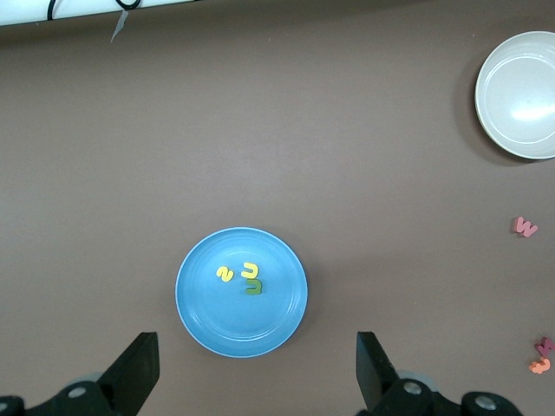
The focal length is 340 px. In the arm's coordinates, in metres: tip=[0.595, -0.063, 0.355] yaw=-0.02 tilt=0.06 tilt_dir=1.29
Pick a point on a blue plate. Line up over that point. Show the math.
Blue plate: pixel (220, 325)
Going straight down, the gripper lands at: (270, 245)
Error right in the image ≈ -0.080 m
Error up in the image ≈ -0.122 m
Image right, in the arm's axes = (cos(yaw), sin(yaw)) = (cos(-0.02), sin(-0.02)) = (1.000, -0.020)
Image up, in the arm's axes = (-sin(yaw), cos(yaw)) = (0.020, 1.000)
Move = error right × image right + error up × image up = -0.080 × (1.000, -0.020) + (-0.122) × (0.020, 1.000) = (-0.082, -0.120) m
Goal = tip + move = (0.595, -0.063) + (-0.082, -0.120) = (0.513, -0.183) m
Distance to move = √((-0.082)² + (-0.120)²) = 0.145 m
Lined up before the move (within 0.02 m)? 0.145 ≥ 0.02, so no
